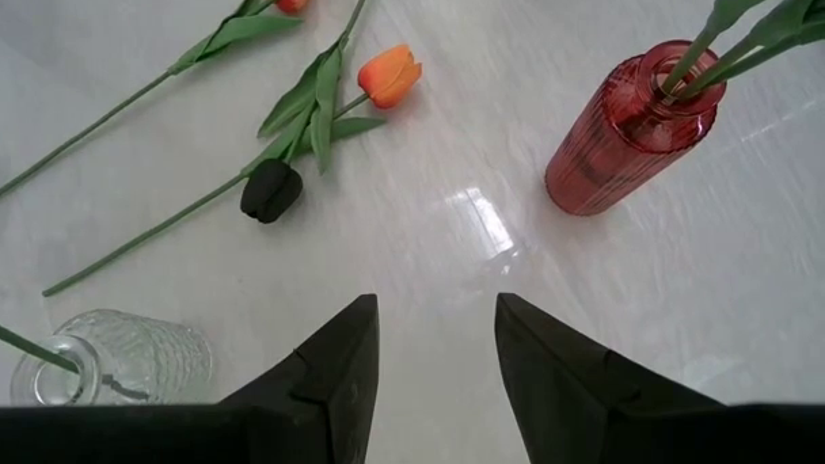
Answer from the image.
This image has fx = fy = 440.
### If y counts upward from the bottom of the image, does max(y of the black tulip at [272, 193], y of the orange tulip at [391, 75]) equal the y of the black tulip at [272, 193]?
No

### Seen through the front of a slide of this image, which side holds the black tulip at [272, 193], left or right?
Left

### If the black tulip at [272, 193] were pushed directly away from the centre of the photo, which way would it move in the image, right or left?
Left

